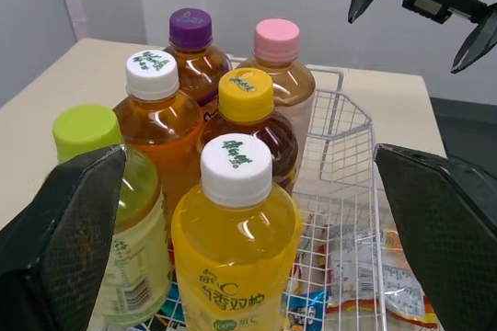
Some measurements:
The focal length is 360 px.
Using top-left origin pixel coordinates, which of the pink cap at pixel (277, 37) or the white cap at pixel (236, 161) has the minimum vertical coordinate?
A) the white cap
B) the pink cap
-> B) the pink cap
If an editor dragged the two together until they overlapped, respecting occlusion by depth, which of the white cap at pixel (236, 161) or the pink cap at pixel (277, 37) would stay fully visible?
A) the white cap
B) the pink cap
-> A) the white cap
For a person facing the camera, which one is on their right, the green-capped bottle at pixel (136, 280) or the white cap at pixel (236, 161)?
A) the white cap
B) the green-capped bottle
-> B) the green-capped bottle
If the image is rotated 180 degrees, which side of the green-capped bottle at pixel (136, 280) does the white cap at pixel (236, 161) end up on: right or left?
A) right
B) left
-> B) left
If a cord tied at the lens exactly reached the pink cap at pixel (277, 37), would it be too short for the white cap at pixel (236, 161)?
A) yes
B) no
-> B) no
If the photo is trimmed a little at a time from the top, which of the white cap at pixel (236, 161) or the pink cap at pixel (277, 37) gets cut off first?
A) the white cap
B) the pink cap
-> B) the pink cap
